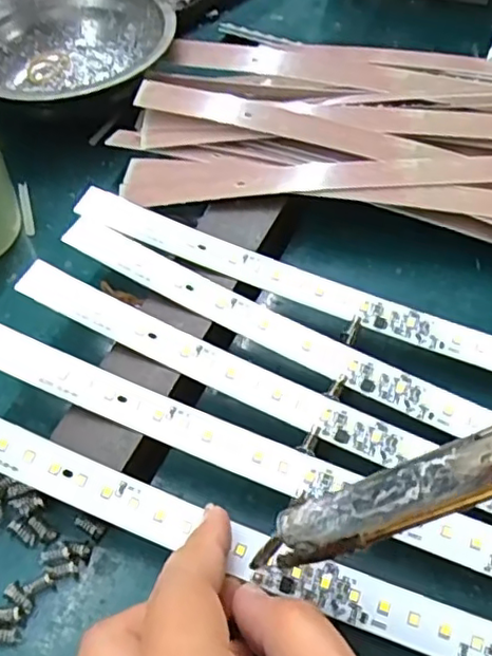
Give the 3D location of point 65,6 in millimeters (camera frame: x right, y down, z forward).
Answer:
(-113, -200, 413)

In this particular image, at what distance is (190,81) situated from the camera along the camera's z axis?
36.9 cm

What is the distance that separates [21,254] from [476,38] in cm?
34.3

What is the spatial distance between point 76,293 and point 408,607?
171mm

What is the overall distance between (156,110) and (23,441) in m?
0.189

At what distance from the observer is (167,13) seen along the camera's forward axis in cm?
38.4

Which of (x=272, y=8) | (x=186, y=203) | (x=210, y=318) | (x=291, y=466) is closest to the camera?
(x=291, y=466)

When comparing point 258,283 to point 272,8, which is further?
point 272,8

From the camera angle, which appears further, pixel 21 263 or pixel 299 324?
pixel 21 263

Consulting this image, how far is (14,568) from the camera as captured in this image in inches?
8.76

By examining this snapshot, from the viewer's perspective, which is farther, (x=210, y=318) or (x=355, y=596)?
(x=210, y=318)

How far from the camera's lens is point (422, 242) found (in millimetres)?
316

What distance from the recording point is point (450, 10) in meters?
0.464

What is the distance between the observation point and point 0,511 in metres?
0.235

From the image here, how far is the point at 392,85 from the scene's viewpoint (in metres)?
0.366

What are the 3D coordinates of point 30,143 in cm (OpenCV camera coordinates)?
(-11.9, -10.1, 35.8)

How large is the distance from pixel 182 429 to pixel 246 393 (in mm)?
29

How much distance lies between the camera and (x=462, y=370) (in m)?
0.267

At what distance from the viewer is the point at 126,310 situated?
0.866 ft

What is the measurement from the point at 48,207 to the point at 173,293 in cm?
10.7

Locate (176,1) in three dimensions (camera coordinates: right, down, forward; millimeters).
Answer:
(-48, -224, 457)

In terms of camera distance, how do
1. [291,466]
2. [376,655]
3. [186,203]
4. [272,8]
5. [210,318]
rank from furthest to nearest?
[272,8], [186,203], [210,318], [291,466], [376,655]

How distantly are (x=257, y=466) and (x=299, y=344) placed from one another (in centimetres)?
5.7
